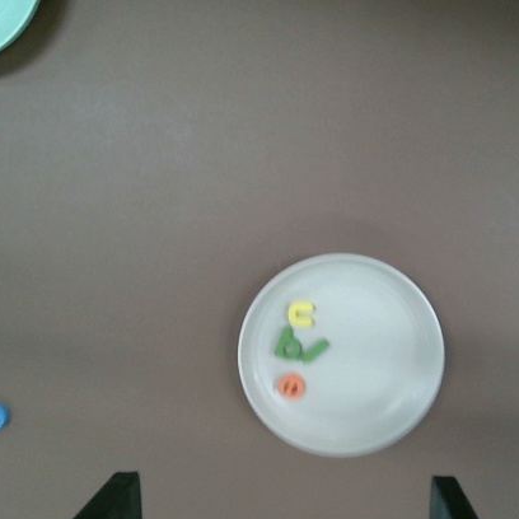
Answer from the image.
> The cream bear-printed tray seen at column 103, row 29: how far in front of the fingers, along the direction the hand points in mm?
cream bear-printed tray not visible
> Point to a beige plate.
column 383, row 369
